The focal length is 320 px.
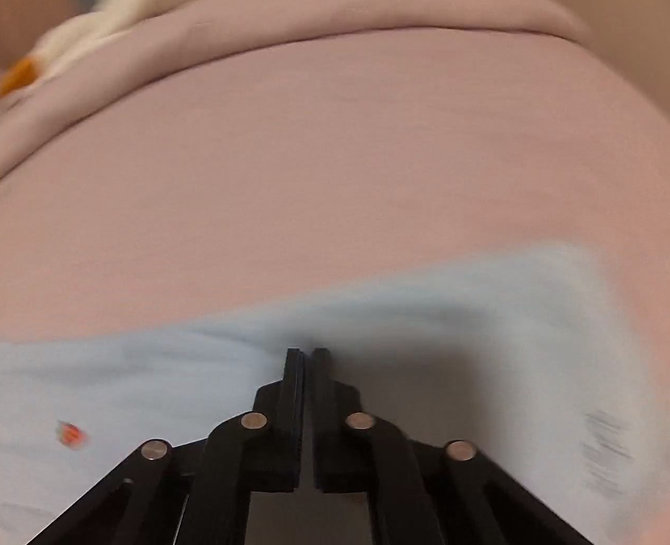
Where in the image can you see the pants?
(155, 377)

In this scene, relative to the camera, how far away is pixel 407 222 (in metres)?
0.169

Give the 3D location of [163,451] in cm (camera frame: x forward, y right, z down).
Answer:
(6.2, -4.1, 4.4)

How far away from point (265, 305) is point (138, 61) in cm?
34.1

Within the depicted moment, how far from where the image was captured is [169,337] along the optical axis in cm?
14.2

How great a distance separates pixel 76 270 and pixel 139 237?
2.24 inches

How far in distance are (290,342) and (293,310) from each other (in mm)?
15

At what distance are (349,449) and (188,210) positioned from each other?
0.167 meters

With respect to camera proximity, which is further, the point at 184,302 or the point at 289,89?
the point at 289,89

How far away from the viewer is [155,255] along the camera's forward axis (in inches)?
6.61

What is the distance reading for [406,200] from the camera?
0.577ft

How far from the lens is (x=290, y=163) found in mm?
197

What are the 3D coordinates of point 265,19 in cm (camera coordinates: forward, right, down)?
(28.1, -7.2, -29.0)

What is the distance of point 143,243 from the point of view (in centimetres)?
17.3

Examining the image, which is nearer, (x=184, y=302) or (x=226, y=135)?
(x=184, y=302)

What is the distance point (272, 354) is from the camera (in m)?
0.138

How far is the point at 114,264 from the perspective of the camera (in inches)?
6.60

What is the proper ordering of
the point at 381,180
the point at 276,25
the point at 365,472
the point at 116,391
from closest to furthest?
1. the point at 365,472
2. the point at 116,391
3. the point at 381,180
4. the point at 276,25
